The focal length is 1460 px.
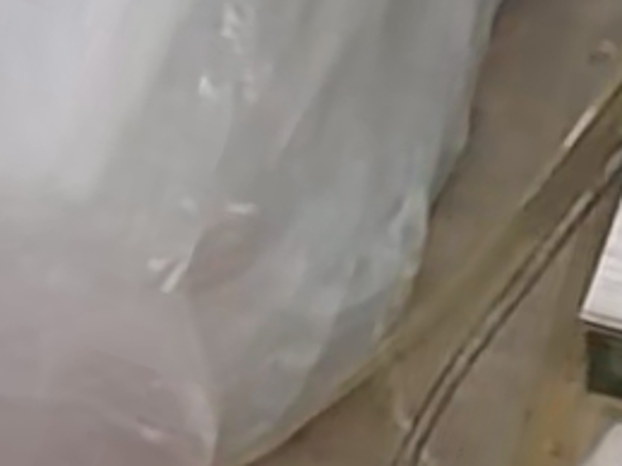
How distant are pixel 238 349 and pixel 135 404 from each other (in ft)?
0.358

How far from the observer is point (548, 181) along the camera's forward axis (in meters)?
0.457

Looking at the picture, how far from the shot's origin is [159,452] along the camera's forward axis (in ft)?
0.949

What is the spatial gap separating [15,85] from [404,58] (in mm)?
156

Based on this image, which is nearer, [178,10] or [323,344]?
[178,10]

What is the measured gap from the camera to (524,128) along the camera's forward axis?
496 millimetres

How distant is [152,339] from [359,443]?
173 millimetres

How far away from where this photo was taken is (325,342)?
41.8 cm

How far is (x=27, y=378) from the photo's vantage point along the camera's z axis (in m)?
0.294

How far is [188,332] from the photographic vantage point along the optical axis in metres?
0.299

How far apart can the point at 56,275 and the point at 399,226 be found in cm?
15.2

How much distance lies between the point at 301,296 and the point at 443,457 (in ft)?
0.237

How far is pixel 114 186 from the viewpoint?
304mm

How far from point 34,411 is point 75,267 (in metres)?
0.029

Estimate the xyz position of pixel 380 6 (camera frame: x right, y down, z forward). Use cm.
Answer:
(2.1, -7.0, 45.0)

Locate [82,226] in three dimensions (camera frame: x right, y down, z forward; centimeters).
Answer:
(-4.5, -0.1, 30.1)

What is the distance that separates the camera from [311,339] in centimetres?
41.6

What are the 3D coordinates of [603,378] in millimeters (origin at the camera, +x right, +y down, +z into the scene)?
(85, 42, 419)

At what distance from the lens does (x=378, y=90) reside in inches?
17.47
